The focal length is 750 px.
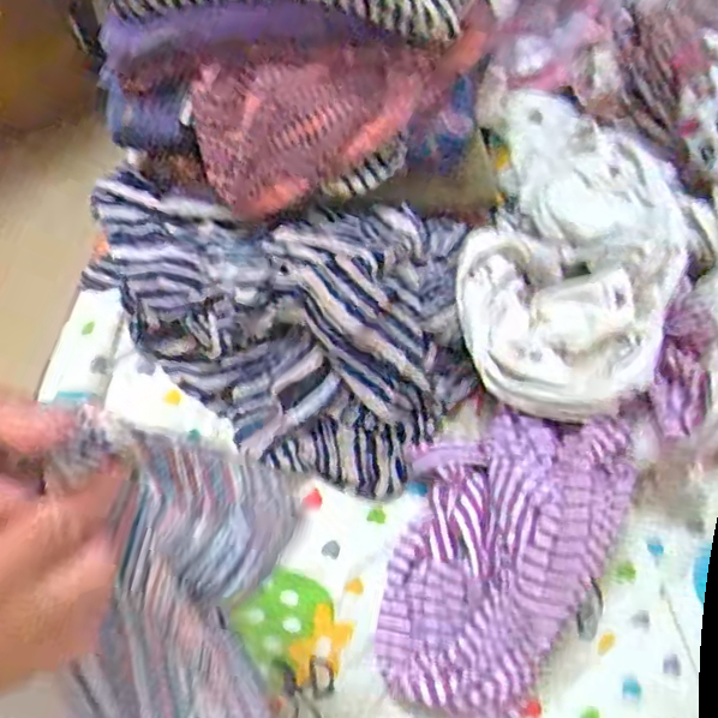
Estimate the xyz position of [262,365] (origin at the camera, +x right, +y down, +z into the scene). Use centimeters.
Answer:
(-7.3, 0.5, 56.4)

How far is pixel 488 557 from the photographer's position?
512mm

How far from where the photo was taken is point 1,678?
28.6 cm

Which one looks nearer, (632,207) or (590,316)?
(590,316)

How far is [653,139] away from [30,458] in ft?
1.743

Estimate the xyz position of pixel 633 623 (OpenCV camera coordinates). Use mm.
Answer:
(200, 193, 547)

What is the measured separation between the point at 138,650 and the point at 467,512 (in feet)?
0.809

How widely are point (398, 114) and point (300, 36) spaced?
8.3 centimetres

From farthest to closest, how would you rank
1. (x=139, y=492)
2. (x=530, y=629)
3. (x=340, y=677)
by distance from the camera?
(x=340, y=677)
(x=530, y=629)
(x=139, y=492)

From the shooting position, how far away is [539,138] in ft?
2.045

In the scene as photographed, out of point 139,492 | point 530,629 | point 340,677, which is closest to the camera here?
point 139,492

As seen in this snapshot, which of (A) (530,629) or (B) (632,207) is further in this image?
(B) (632,207)

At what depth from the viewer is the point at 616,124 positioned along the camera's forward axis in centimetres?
62.1

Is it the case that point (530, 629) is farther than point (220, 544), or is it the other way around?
point (530, 629)

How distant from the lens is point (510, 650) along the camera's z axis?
48.7cm

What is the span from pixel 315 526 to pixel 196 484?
0.237 metres

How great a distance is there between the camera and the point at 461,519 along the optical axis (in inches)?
20.59

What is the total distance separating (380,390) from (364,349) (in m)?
0.034

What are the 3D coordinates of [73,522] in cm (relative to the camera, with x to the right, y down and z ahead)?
(-10.9, 6.3, 28.7)

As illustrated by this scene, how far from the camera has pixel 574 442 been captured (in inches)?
20.14

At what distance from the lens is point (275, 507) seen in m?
0.348

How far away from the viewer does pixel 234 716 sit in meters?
0.387

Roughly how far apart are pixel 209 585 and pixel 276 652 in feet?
0.694
